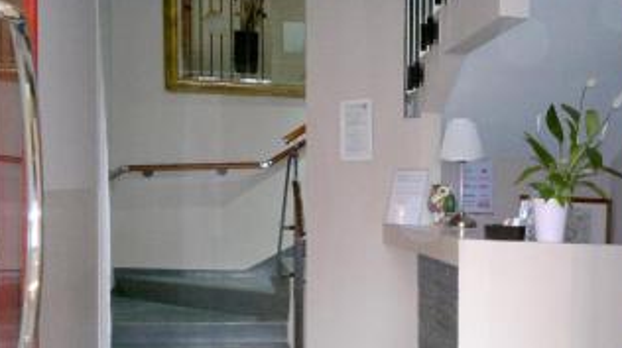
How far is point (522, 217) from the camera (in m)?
3.234
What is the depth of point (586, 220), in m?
5.141
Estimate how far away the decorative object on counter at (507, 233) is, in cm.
332.0
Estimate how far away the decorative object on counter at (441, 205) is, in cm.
411.5
